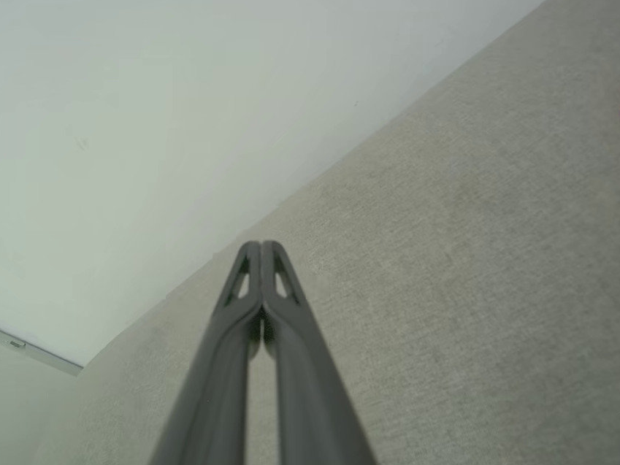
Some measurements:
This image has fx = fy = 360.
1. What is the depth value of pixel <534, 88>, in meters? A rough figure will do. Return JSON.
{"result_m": 0.29}
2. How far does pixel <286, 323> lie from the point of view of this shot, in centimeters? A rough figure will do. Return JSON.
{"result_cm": 7}
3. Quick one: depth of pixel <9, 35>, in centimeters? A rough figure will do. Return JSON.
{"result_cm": 46}
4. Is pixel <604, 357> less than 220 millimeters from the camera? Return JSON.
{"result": true}
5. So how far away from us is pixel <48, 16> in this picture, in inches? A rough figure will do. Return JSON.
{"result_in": 18}
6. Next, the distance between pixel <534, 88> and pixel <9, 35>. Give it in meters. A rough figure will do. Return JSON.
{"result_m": 0.68}
